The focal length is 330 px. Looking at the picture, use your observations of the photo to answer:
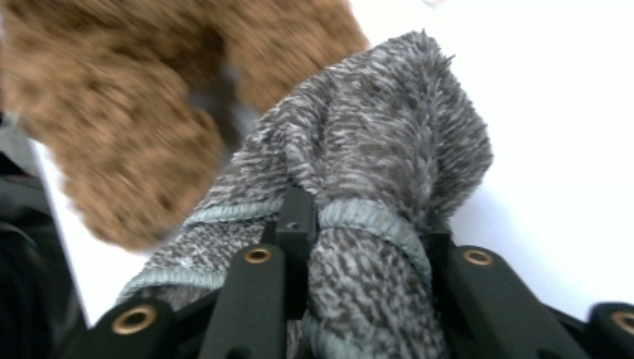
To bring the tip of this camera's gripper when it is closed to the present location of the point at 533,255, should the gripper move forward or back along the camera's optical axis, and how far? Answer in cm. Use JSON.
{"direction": "forward", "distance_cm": 3.1}

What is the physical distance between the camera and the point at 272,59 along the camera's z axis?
0.572 feet

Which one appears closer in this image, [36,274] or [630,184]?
[630,184]

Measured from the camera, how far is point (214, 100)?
0.241 meters

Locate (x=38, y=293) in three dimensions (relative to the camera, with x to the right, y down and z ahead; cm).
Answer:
(-24.7, 10.2, 28.6)

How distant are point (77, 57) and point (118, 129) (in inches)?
1.57

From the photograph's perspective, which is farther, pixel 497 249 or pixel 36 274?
pixel 36 274

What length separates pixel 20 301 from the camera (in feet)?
0.896

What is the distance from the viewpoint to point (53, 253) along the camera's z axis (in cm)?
33.4

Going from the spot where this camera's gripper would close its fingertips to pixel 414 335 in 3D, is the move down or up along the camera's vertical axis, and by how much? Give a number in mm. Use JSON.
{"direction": "down", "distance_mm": 22}

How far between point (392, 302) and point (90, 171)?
16.8 cm

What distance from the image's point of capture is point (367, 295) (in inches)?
2.40

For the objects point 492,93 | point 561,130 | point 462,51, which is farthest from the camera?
point 462,51

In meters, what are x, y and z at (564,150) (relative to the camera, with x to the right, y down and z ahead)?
(0.126, -0.015, 0.165)

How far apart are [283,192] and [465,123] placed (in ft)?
0.195

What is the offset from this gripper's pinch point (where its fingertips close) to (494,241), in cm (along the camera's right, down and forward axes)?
(7.3, 2.2, 3.7)

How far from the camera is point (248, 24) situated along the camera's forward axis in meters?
0.172

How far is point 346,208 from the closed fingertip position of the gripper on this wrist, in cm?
3.7

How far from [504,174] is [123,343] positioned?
0.566ft

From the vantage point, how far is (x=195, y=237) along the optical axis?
8.8 cm

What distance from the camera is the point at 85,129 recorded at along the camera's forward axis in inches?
6.33

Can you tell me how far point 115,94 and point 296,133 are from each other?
0.119m

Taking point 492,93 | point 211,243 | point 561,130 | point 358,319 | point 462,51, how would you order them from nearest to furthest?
point 358,319
point 211,243
point 561,130
point 492,93
point 462,51

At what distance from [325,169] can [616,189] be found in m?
0.150

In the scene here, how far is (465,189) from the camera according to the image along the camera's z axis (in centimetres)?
10.5

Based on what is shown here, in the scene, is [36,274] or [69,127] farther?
[36,274]

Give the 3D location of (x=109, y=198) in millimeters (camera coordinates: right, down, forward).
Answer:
(-106, 10, 165)
